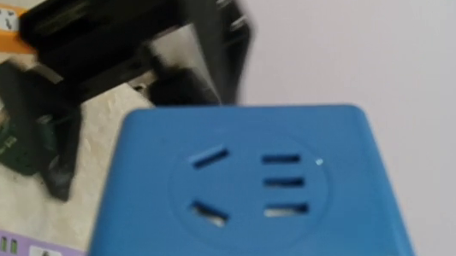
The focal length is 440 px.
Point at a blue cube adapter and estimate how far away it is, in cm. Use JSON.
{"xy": [228, 199], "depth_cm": 7.9}
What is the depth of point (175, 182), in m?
0.082
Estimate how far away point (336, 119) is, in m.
0.096
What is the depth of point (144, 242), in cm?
7.1
